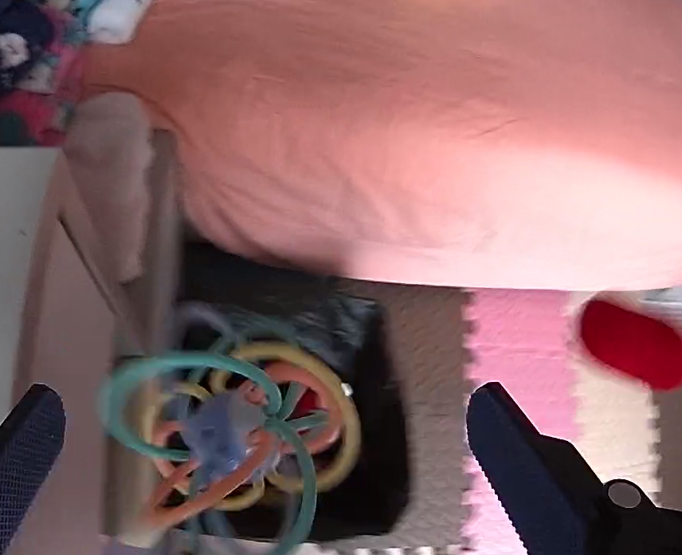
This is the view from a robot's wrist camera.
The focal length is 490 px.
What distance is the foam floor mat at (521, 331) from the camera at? ~41.6 inches
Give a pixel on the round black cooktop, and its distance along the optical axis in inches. I don't see any round black cooktop in this image.
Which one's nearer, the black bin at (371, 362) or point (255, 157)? point (255, 157)
